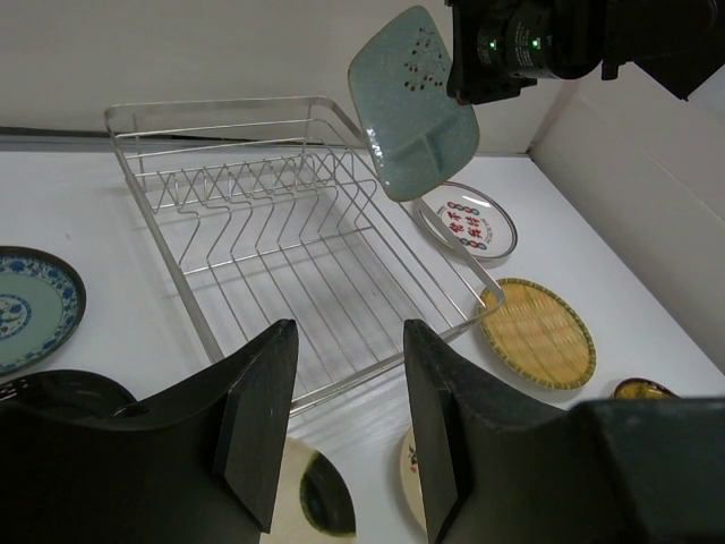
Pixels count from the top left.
### Say how much deeper the spot at pixel (48, 120) sits than the spot at pixel (88, 275). (Unit: centimeters)
10.5 cm

### Looking at this photo, is the spot at pixel (681, 211) farther from the camera than the spot at pixel (152, 441)?
Yes

### What's the camera's distance to the spot at pixel (543, 255) in centimeters?
75.2 cm

### How far is the spot at pixel (681, 211) away from the spot at pixel (88, 275) in centimeters?
90.5 cm

### depth of the spot at pixel (614, 204)
(Unit: centimeters)
86.9 cm

### Length of the straight line joining the spot at pixel (48, 120) and the spot at pixel (543, 255) in centimeters?
75.9 cm

